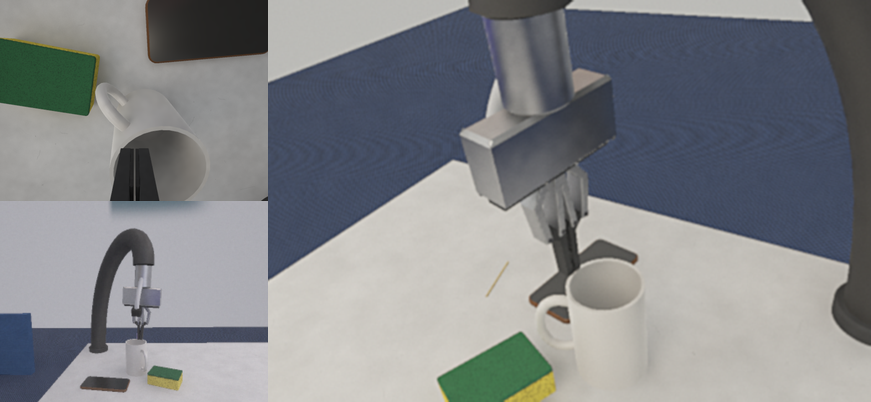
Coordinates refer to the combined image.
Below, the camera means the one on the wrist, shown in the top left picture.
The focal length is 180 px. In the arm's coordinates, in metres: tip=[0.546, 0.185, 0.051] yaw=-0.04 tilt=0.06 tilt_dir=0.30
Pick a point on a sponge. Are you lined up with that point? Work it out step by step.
Sponge: pixel (47, 76)
Where the gripper would land: (128, 98)
Offset right in the image ≈ -0.082 m
Offset up in the image ≈ 0.034 m
Image right, in the arm's axes = (cos(yaw), sin(yaw)) = (cos(-0.04), sin(-0.04)) = (0.999, -0.040)
Image up, in the arm's axes = (-sin(yaw), cos(yaw)) = (0.040, 0.999)
Move = offset right × image right + offset up × image up = -0.082 × (0.999, -0.040) + 0.034 × (0.040, 0.999) = (-0.081, 0.037) m
Goal = tip + move = (0.546, 0.185) + (-0.081, 0.037) = (0.465, 0.222) m
Length of the move = √((-0.081)² + 0.037²) = 0.089 m
Lined up (within 0.02 m)? 0.089 ≥ 0.02, so no
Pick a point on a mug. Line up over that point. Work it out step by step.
Mug: pixel (165, 147)
Where the gripper would land: (128, 98)
Offset right in the image ≈ 0.043 m
Offset up in the image ≈ -0.052 m
Image right, in the arm's axes = (cos(yaw), sin(yaw)) = (cos(-0.04), sin(-0.04)) = (0.999, -0.040)
Image up, in the arm's axes = (-sin(yaw), cos(yaw)) = (0.040, 0.999)
Move = offset right × image right + offset up × image up = 0.043 × (0.999, -0.040) + (-0.052) × (0.040, 0.999) = (0.041, -0.054) m
Goal = tip + move = (0.546, 0.185) + (0.041, -0.054) = (0.587, 0.131) m
Length of the move = √(0.041² + (-0.054)²) = 0.068 m
Already lined up (within 0.02 m)? 0.068 ≥ 0.02, so no
